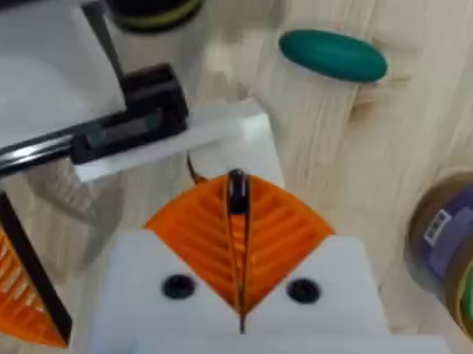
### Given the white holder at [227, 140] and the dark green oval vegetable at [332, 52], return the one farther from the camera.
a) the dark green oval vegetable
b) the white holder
a

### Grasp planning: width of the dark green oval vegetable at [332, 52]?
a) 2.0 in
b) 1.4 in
b

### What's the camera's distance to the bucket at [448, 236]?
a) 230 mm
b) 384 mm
b

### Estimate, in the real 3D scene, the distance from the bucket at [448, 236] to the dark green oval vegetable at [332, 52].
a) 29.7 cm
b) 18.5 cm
b

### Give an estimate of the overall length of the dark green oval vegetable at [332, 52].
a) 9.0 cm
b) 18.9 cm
a

